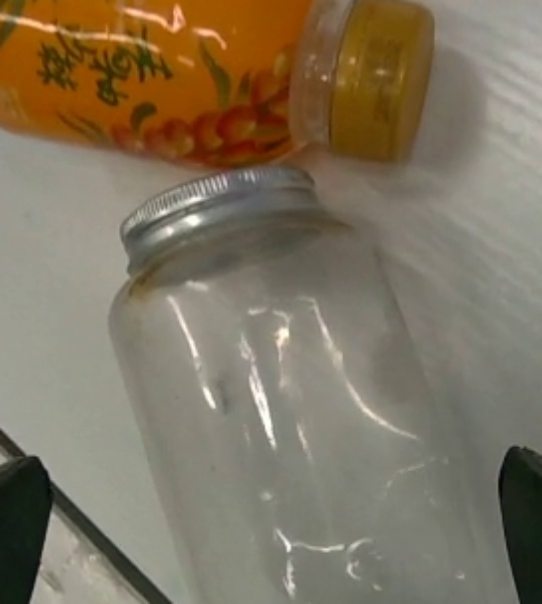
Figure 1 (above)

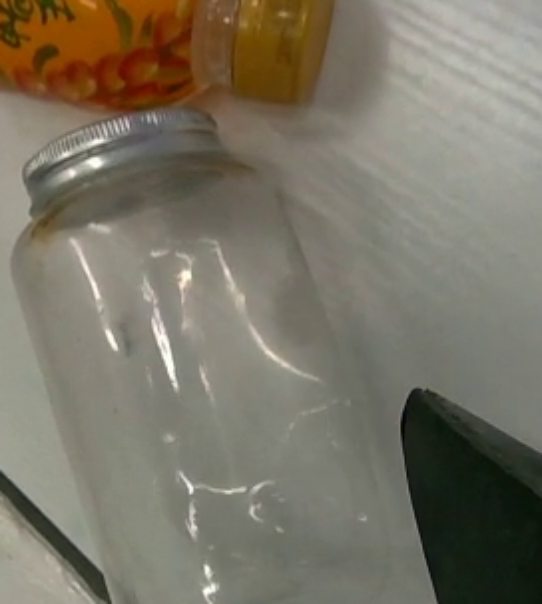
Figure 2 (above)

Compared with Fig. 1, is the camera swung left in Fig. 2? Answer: No.
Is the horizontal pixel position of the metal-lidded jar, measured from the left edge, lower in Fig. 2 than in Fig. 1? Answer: Yes.
